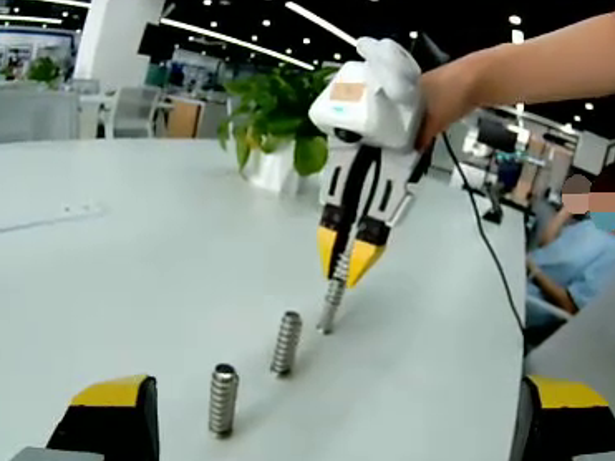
[request] What's the depth of the spot at pixel column 47, row 305 in this frame, in millimeters? Leave out the unit.
[reply] 252
[request] What's the depth of the spot at pixel column 171, row 115 in this frame, in millimeters? Leave out the unit.
[reply] 4322
[request] What's the depth of the spot at pixel column 539, row 174 in this frame, in millimeters? Leave out the unit.
[reply] 3850
[request] What's the depth of the spot at pixel column 529, row 123 in this frame, in millimeters? Leave out the unit.
[reply] 5176
[request] What's the depth of the spot at pixel column 239, row 433 in this frame, in millimeters? Leave out the unit.
[reply] 201
[request] What's the depth of the spot at pixel column 257, row 82 in this frame, in millimeters? Leave out the unit.
[reply] 763
[request] How far is the spot at pixel column 118, row 259 from me, looking through this camera, in millimeters? Leave out the unit.
[reply] 363
